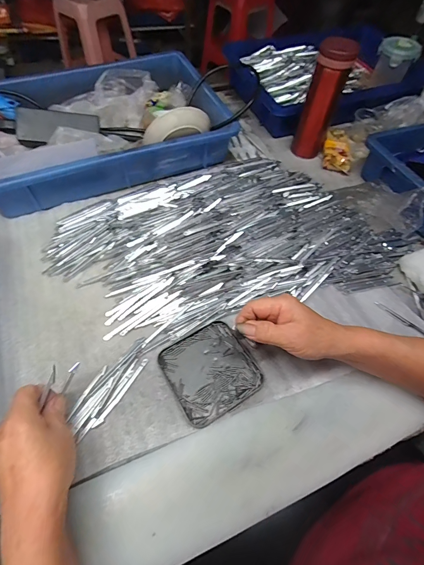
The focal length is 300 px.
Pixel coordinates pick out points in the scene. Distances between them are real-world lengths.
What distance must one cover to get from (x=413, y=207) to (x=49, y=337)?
55.3 centimetres

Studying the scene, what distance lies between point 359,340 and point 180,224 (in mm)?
279

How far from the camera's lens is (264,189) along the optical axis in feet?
1.603

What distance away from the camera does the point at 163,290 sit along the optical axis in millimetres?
404

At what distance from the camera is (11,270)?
1.391 feet

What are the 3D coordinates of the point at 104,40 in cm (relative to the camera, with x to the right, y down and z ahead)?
(-59.1, -133.2, 166.0)

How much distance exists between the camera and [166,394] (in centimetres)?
35.1

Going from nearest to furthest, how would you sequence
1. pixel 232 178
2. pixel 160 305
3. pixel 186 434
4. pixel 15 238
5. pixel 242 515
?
pixel 242 515 < pixel 186 434 < pixel 160 305 < pixel 15 238 < pixel 232 178

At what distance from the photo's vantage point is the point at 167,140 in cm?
48.8

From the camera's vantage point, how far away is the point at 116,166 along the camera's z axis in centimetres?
48.6

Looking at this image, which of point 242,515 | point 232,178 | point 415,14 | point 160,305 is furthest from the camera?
point 415,14

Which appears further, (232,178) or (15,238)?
(232,178)

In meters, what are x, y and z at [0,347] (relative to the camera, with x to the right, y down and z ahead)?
(-0.250, 0.077, 0.356)

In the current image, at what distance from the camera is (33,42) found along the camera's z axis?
1762 millimetres

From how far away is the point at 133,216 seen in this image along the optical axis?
0.463 metres

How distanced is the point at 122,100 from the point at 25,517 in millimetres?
576

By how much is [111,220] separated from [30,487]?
13.91 inches

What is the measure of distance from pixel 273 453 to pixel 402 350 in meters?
0.167

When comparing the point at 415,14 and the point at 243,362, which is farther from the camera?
the point at 415,14

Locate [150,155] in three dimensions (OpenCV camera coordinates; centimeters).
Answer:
(-10.1, -20.9, 49.6)

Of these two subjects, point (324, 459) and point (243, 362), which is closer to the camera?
point (324, 459)

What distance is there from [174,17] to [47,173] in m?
1.825

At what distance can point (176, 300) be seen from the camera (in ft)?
1.331
